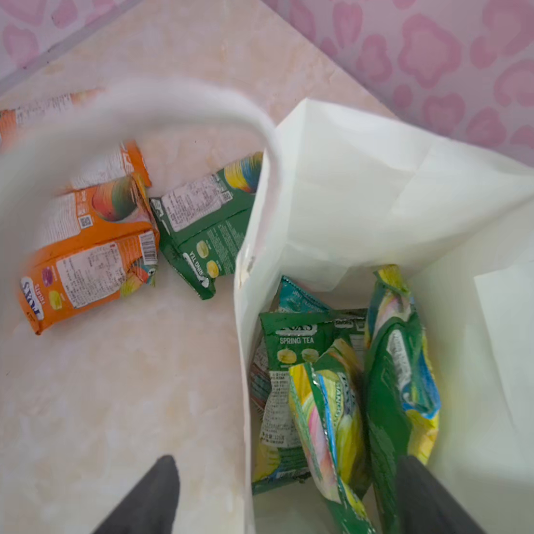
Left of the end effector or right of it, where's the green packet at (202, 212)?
left
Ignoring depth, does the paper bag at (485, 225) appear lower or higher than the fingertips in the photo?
higher
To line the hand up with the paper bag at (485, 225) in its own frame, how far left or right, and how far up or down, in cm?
10 cm to the right / 4 cm up
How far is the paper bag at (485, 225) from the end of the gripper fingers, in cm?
15 cm
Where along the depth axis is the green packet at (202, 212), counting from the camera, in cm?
36 cm
